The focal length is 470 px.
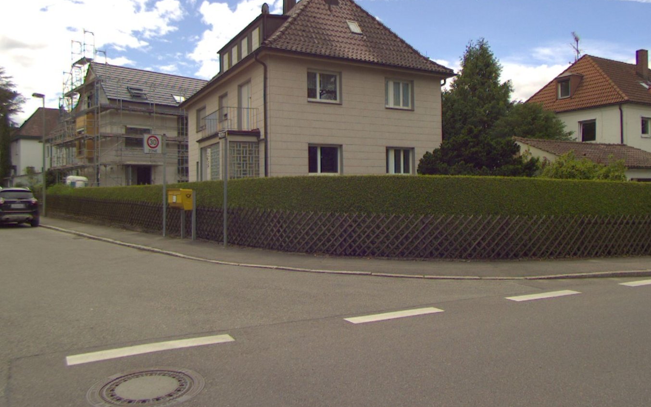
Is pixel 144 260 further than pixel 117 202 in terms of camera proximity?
No

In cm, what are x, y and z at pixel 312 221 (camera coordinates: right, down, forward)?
(-32, 40, 1128)

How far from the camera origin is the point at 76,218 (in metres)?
21.1

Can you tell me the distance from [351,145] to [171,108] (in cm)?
2283

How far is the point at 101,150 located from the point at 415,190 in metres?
31.8

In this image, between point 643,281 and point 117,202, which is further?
point 117,202

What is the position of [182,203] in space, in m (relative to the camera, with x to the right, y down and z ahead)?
(-4.08, 0.00, 13.30)

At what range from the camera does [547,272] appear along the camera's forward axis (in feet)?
30.0

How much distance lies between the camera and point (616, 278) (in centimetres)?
905

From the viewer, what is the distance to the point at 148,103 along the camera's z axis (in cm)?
3682

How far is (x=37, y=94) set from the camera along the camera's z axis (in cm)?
2441

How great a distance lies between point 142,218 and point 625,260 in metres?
14.1

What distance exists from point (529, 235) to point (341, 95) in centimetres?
1000

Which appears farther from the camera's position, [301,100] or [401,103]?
[401,103]

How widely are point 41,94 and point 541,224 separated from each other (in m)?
25.1

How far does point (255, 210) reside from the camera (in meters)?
11.9

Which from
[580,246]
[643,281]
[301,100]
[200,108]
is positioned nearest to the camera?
[643,281]

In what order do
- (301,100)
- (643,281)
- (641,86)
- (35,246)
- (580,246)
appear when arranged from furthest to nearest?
(641,86) > (301,100) > (35,246) > (580,246) > (643,281)

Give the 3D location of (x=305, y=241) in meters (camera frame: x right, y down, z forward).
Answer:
(-0.50, 0.86, 11.40)

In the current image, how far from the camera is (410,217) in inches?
425

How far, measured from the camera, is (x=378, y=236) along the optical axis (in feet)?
34.9

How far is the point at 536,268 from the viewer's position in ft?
31.3

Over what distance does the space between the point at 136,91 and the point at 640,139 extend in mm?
35899
